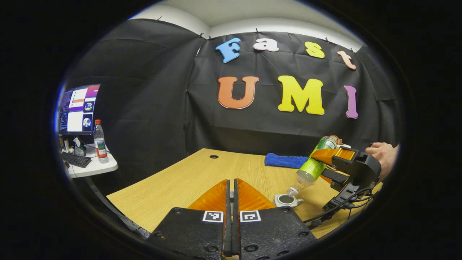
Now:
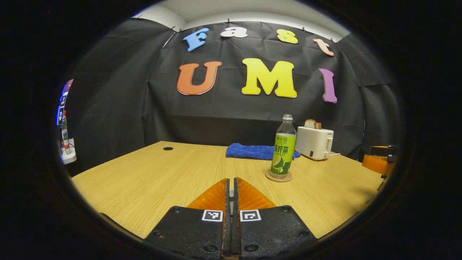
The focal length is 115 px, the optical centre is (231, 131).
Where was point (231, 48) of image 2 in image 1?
[265, 63]
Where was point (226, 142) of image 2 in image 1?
[263, 152]
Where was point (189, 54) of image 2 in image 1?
[225, 66]
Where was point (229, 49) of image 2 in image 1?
[263, 63]
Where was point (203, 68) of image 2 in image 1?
[242, 82]
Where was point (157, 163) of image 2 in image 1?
[211, 171]
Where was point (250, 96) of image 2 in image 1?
[285, 113]
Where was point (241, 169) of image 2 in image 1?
[279, 177]
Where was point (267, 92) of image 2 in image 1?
[300, 109]
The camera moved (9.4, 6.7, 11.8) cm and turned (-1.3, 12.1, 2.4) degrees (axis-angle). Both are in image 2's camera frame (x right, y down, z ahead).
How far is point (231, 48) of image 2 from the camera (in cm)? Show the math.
In image 1: (265, 63)
Lens distortion: too large to triangulate
Depth ≈ 66.5 cm
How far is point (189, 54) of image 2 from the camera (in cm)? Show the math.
In image 1: (225, 66)
Lens distortion: too large to triangulate
Depth ≈ 70.6 cm
